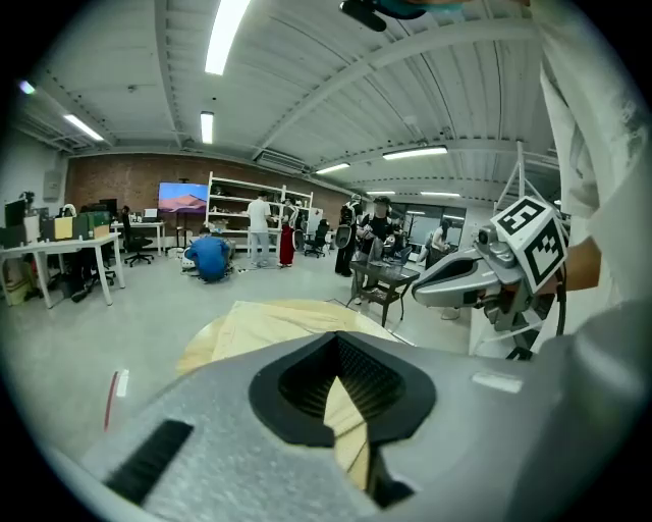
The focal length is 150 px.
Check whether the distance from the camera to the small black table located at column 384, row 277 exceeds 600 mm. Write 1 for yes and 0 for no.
1
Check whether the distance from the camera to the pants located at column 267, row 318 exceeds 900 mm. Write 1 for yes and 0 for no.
0
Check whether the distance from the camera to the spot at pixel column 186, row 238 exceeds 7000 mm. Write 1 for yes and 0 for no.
0
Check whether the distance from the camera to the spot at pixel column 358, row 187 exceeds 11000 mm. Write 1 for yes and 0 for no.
0
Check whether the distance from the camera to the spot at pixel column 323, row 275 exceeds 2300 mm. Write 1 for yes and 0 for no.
1
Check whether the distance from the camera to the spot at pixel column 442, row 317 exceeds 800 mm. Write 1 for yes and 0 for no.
1
